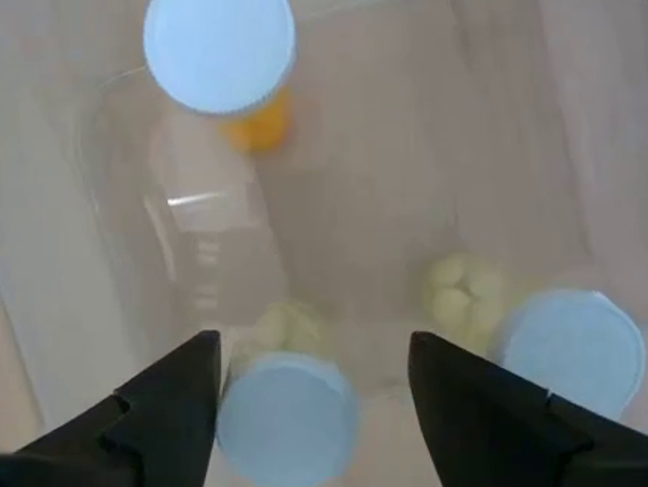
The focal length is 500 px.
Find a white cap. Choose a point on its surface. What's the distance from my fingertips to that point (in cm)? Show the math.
Where the fingertips would meet: at (323, 350), depth ≈ 10.9 cm
White cap: at (218, 35), depth ≈ 8.3 cm
Ahead = object depth - fingertip depth = 8.3 - 10.9 = -2.6 cm
Right of the fingertips ≈ -2.0 cm
Down from the fingertips ≈ -5.7 cm
Total distance = sqrt(ahead^2 + right^2 + down^2) = sqrt((-2.6)^2 + (-2.0)^2 + (-5.7)^2) = 6.6 cm
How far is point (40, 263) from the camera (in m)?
0.158
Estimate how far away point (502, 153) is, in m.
0.147
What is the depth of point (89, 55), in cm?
14.9
